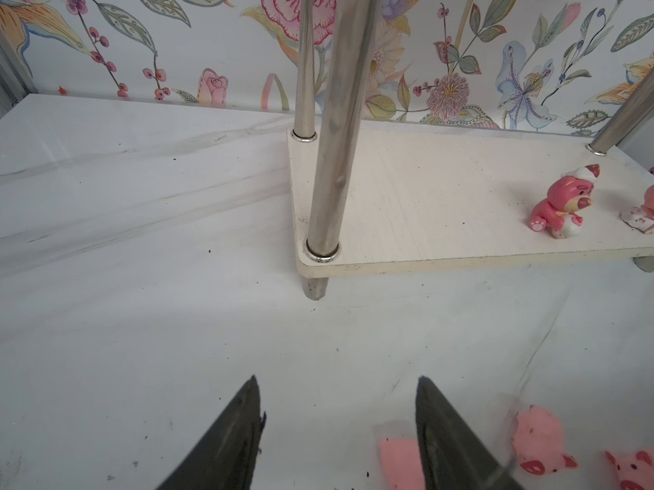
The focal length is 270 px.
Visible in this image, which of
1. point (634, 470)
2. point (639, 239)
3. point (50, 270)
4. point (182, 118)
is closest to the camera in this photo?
point (634, 470)

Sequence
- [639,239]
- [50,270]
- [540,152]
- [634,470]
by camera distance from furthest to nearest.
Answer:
[540,152] > [639,239] > [50,270] > [634,470]

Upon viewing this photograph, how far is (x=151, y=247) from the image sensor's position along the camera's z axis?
0.286 metres

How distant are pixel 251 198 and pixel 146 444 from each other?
23.6 cm

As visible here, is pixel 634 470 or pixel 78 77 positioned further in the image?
pixel 78 77

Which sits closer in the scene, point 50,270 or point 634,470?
point 634,470

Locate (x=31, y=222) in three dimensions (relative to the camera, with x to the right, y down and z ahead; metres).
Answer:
(-0.291, -0.021, 0.285)

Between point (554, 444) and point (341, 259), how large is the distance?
199mm

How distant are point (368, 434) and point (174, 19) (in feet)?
1.813

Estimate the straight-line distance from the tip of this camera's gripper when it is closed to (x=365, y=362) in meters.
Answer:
0.158

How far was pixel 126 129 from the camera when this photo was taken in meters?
0.392

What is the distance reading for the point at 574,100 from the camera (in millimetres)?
588

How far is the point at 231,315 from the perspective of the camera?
25.4 centimetres

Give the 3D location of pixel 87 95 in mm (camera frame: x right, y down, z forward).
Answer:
(-393, -231, 465)

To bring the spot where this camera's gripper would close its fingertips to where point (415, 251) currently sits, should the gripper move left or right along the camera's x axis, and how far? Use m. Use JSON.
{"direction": "right", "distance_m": 0.075}

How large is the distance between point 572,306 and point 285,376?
1.075 feet

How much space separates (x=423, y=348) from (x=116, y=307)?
274mm

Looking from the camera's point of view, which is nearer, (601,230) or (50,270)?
(50,270)

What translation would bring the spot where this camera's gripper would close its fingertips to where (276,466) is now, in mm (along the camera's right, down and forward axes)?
(-38, 94, 99)

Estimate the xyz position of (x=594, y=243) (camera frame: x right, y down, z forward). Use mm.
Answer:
(283, -1, 278)

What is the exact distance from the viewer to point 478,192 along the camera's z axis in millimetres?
302

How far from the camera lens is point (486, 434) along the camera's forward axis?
220 millimetres

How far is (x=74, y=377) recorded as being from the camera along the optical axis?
212mm

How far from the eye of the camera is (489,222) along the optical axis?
0.275 meters

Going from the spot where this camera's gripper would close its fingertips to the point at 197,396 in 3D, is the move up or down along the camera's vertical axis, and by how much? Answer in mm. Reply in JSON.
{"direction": "down", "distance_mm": 58}

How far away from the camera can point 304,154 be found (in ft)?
0.995

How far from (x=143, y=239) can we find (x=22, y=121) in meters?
0.268
